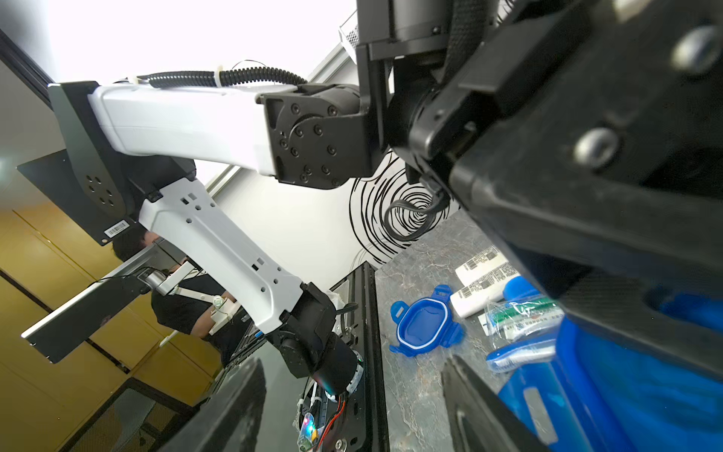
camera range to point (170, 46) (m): 0.538
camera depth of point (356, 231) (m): 0.648
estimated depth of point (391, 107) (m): 0.160
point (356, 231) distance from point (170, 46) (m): 0.553
